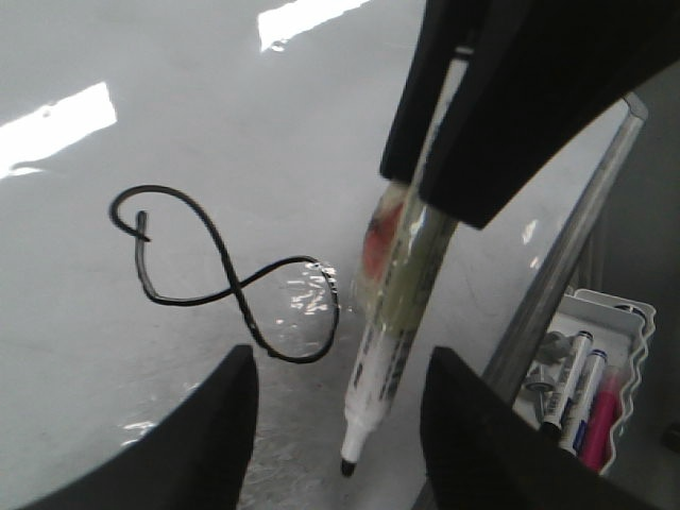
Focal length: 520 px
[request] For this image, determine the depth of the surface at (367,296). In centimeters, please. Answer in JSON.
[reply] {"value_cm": 16.1}
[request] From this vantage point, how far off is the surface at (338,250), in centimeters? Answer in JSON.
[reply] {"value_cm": 25.8}
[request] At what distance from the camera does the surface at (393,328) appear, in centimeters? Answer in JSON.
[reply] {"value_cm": 14.9}
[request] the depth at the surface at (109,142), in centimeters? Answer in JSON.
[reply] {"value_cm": 21.9}
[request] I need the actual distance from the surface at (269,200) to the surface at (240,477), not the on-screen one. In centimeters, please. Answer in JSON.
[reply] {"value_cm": 16.5}
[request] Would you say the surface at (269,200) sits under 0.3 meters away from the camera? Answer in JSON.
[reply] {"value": true}
